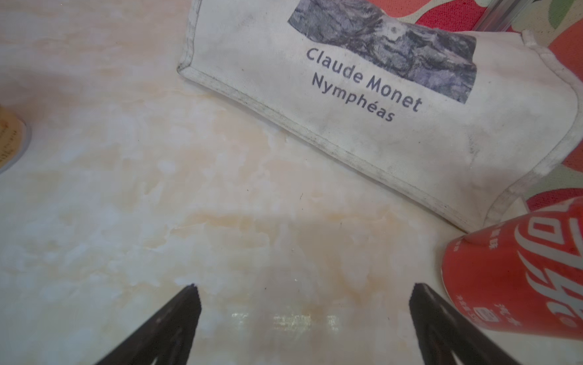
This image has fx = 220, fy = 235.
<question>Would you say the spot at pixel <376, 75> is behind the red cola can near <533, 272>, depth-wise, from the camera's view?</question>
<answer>Yes.</answer>
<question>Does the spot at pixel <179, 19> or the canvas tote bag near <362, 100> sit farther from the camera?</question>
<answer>The spot at pixel <179, 19> is deeper.</answer>
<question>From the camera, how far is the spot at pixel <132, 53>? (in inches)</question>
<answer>About 10.0 inches from the camera.</answer>
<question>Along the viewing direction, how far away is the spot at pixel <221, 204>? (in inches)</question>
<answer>The camera is 7.6 inches from the spot at pixel <221, 204>.</answer>
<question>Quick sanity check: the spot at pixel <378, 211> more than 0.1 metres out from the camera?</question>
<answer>Yes.</answer>
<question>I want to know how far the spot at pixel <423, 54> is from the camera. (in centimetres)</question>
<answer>It's about 17.8 centimetres away.</answer>
